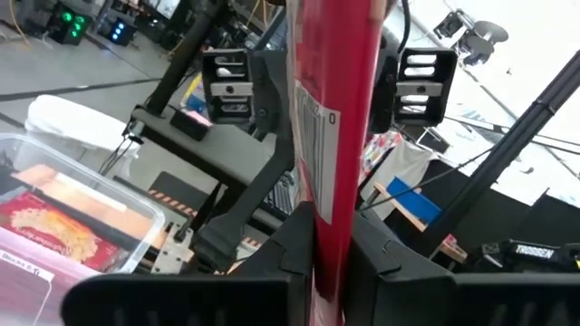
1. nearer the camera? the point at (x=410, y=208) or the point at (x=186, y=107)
the point at (x=186, y=107)
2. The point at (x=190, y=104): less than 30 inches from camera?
no
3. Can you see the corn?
no
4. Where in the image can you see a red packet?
(x=337, y=119)
